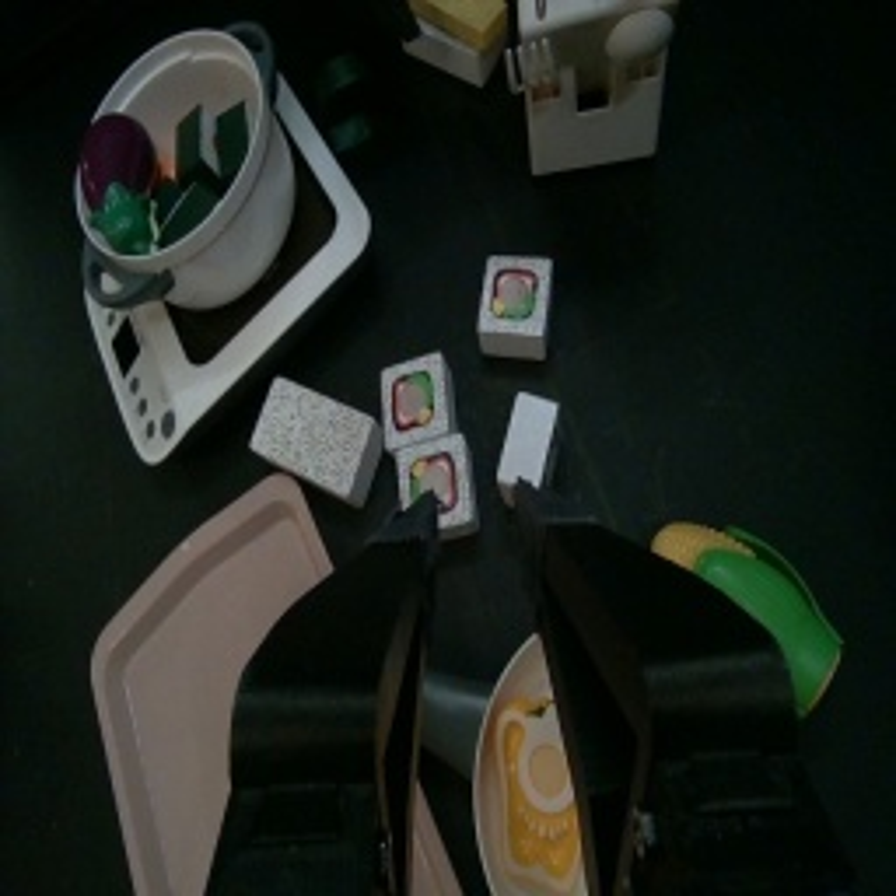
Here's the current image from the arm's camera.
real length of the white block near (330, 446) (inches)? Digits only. 2.9
